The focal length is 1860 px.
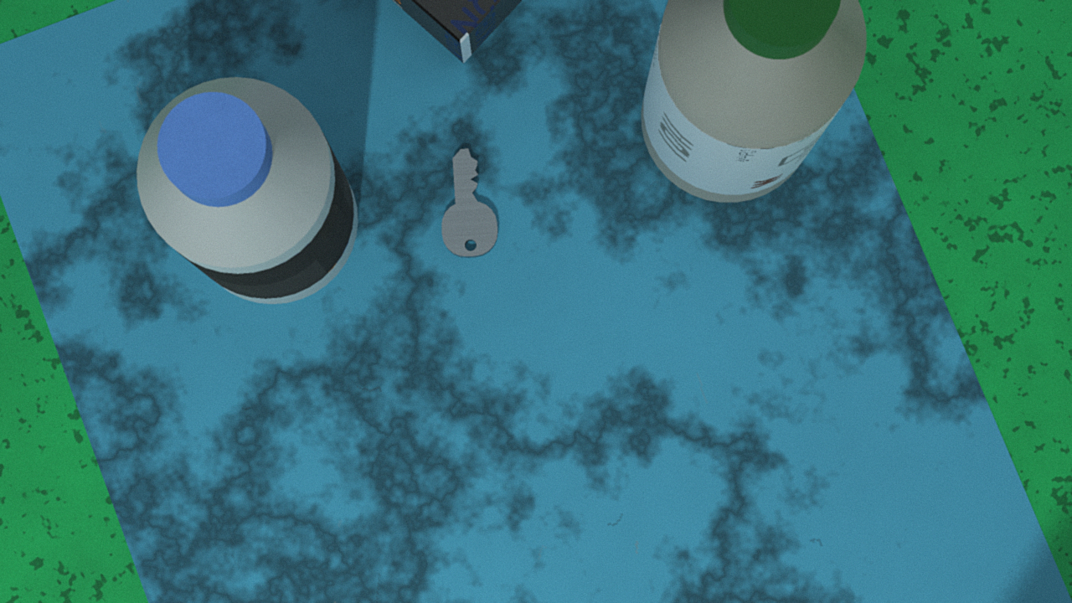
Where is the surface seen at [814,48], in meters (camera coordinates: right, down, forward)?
(0.076, -0.069, 0.510)

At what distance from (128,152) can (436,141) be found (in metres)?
0.11

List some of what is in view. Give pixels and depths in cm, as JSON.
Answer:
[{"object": "bottle", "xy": [248, 190], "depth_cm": 51.7}]

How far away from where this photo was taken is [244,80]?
21.73 inches

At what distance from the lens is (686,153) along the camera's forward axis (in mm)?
587

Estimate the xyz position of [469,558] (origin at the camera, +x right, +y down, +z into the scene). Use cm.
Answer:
(-2.2, 8.6, 62.1)

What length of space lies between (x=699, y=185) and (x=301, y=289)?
13.6cm

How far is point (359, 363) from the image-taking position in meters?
0.63

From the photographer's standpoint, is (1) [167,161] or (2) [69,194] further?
(2) [69,194]

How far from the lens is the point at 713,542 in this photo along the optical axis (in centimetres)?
62.2

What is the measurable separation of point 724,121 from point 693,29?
2.8 cm

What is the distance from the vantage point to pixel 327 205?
0.56 metres

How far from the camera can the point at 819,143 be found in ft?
2.10

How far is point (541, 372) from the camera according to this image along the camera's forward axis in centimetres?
62.9

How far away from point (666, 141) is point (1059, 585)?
19.9cm

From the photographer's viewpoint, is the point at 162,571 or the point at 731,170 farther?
the point at 162,571

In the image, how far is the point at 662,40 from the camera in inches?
21.14

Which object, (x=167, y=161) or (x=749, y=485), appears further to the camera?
(x=749, y=485)
